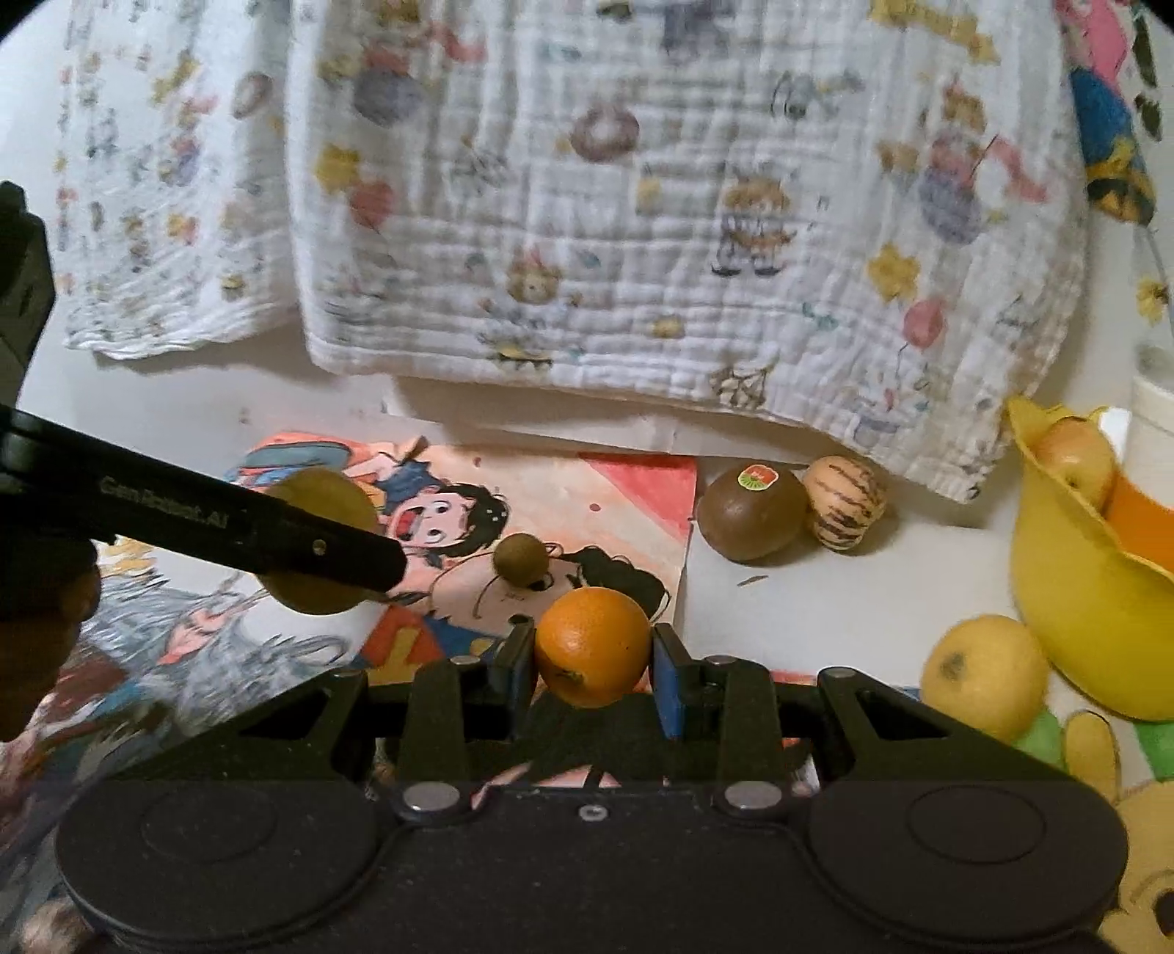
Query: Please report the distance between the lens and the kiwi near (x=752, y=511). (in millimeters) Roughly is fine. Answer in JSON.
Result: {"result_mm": 275}
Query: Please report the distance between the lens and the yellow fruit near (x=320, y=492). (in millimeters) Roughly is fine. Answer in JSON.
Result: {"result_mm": 179}
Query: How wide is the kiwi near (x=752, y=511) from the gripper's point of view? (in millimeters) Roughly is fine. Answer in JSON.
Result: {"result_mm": 61}
